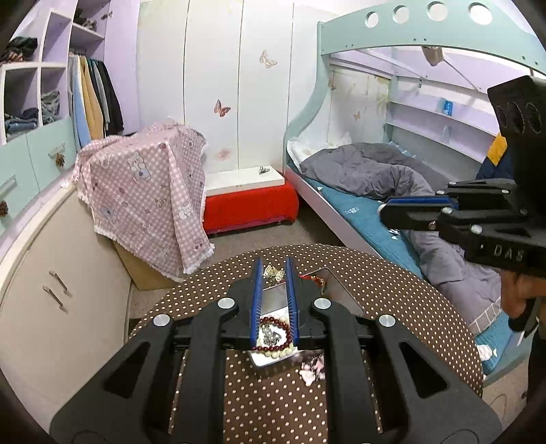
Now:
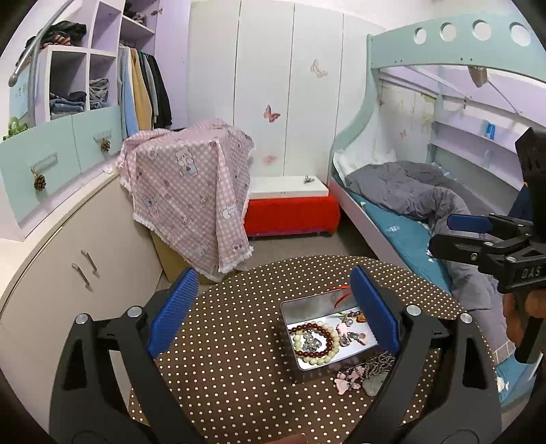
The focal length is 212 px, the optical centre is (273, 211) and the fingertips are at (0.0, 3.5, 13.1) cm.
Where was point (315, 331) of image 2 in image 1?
[272, 324]
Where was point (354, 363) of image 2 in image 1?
[317, 353]
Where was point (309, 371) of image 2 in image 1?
[270, 365]
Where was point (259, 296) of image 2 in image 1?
[222, 292]
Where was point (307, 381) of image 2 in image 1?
[273, 375]
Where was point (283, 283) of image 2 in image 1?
[243, 277]
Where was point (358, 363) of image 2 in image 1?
[321, 353]
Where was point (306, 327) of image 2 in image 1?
[264, 321]
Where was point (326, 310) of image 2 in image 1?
[281, 303]
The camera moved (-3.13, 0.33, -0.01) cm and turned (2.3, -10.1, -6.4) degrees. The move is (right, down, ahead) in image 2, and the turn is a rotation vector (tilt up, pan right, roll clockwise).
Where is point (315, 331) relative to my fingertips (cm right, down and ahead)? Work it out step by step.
Match in image 1: (272, 324)
Lens distortion: too large to triangulate
Estimated depth ≈ 25.7 cm
Right of the camera ≈ 5.8 cm
Down from the camera ≈ 16.7 cm
Offset = (right, down, depth) - fingertips = (5.8, 16.7, 25.7) - (0.0, 3.5, 13.1) = (5.8, 13.2, 12.6) cm
Between the fingers? no
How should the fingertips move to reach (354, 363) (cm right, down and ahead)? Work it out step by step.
Match in image 1: (317, 353)
Lens distortion: too large to triangulate
Estimated depth ≈ 19.9 cm
Right of the camera ≈ 10.1 cm
Down from the camera ≈ 19.1 cm
Offset = (right, down, depth) - fingertips = (10.1, 19.1, 19.9) - (0.0, 3.5, 13.1) = (10.1, 15.6, 6.8) cm
Between the fingers? no
